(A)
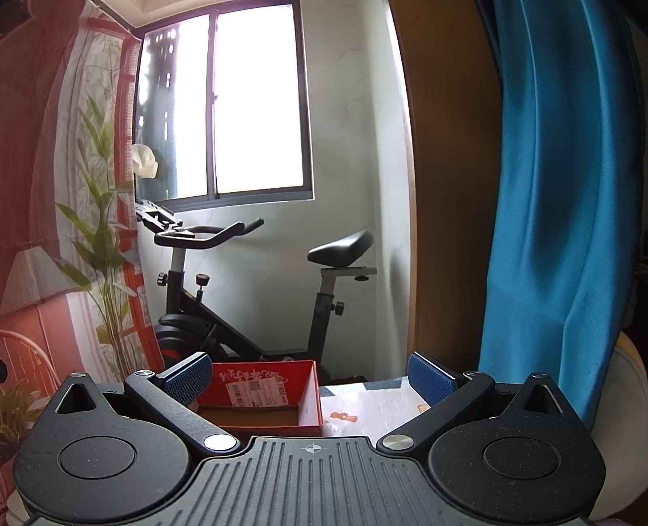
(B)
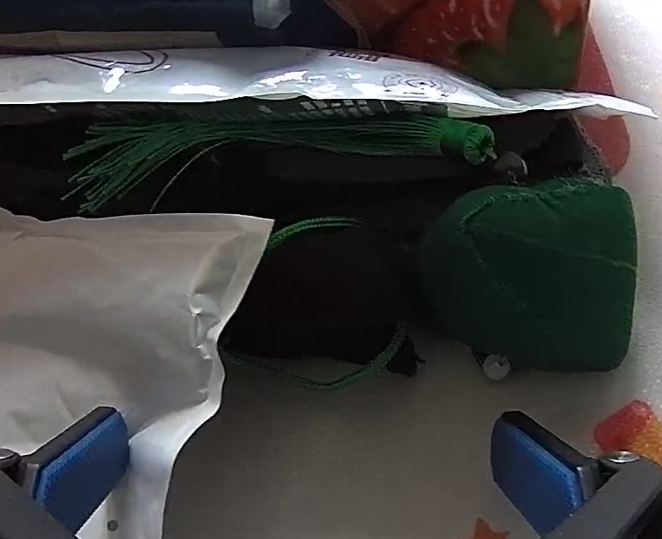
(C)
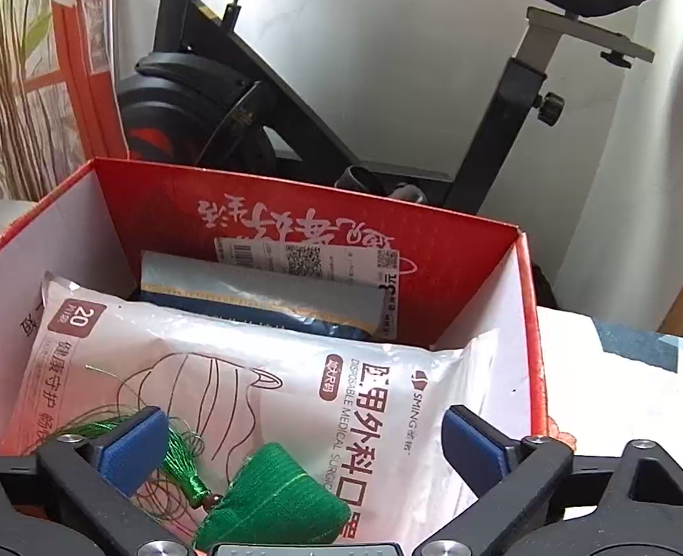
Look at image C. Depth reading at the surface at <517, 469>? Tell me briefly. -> Estimated at 8.0 cm.
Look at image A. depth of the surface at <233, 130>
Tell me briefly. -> About 137.4 cm.
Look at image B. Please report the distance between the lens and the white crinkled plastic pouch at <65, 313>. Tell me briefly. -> 14.7 cm from the camera.
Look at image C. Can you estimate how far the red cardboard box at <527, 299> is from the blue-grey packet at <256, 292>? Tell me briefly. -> 16.7 cm or so.
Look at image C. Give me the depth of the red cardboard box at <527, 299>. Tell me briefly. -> That's 23.4 cm.
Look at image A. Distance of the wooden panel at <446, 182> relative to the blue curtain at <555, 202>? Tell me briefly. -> ~38.8 cm
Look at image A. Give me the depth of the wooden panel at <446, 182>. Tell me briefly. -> Maybe 68.2 cm.
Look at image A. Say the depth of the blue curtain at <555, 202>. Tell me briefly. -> Somewhere near 32.0 cm.
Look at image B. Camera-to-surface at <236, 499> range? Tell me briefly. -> Roughly 16.9 cm.
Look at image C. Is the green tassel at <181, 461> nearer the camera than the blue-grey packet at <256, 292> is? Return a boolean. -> true
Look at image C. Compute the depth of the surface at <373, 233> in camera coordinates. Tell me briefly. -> About 30.2 cm.
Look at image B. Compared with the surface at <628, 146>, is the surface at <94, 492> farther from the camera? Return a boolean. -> false
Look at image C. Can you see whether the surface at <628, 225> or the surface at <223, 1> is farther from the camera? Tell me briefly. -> The surface at <223, 1> is the more distant one.
